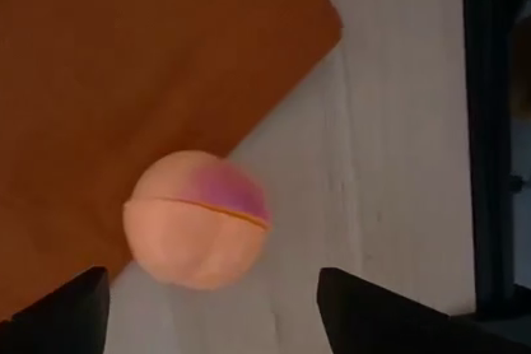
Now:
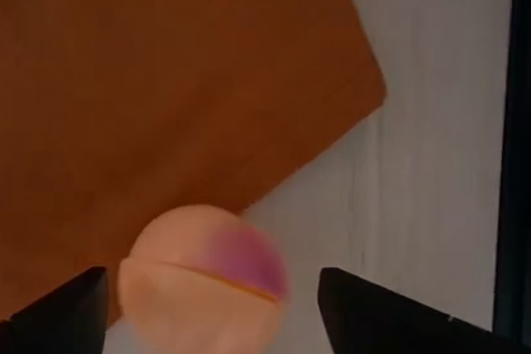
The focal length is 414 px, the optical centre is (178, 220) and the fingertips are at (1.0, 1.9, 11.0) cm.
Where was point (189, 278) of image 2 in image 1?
[180, 208]
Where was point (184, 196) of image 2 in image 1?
[173, 145]
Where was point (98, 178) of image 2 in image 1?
[98, 136]
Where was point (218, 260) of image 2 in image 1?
[206, 194]
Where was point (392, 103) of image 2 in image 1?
[352, 43]
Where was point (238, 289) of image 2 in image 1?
[225, 215]
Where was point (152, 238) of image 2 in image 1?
[148, 182]
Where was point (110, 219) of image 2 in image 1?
[112, 170]
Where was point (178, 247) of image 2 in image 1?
[171, 187]
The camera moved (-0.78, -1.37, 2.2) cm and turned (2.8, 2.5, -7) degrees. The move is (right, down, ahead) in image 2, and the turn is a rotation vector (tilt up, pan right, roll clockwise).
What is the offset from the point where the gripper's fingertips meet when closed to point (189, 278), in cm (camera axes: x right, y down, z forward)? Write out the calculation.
In image 1: (180, 208)
Lens distortion: small
With the camera's turn undone = (180, 208) rotated by (-2.8, -2.5, 7) degrees = (162, 227)
Disparity in y = 227 - 278 = -51 px
Pixels from centre = 227 - 220 = 7 px
Depth = (focal length * move down - pixels from centre * move ahead) / disparity = (414 * (-1.37) - 7 * 2.2) / (-51) = (-567.18 - 15.4) / (-51) = -582.58 / (-51) = 11.4 cm
Right of the camera = (x - centre x) * depth / focal length = (189 - 178) * 11.4 / 414 = 0.3 cm
Down from the camera = (y - centre y) * depth / focal length = (278 - 220) * 11.4 / 414 = 1.6 cm
Offset = (right, down, depth) - fingertips = (0.3, 1.6, 11.4) - (1.0, 1.9, 11.0) = (-0.7, -0.3, 0.4) cm
If I closed now, would that point be between the fingertips? maybe
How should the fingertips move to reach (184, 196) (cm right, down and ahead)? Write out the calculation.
In image 1: (173, 145)
Lens distortion: small
With the camera's turn undone = (173, 145) rotated by (-2.8, -2.5, 7) degrees = (163, 164)
Disparity in y = 164 - 196 = -32 px
Pixels from centre = 164 - 220 = -56 px
Depth = (focal length * move down - pixels from centre * move ahead) / disparity = (414 * (-1.37) - (-56) * 2.2) / (-32) = (-567.18 - (-123.2)) / (-32) = -443.98 / (-32) = 13.9 cm
Right of the camera = (x - centre x) * depth / focal length = (184 - 178) * 13.9 / 414 = 0.2 cm
Down from the camera = (y - centre y) * depth / focal length = (196 - 220) * 13.9 / 414 = -0.8 cm
Offset = (right, down, depth) - fingertips = (0.2, -0.8, 13.9) - (1.0, 1.9, 11.0) = (-0.8, -2.7, 2.9) cm
If I closed now, would that point be between the fingertips? no
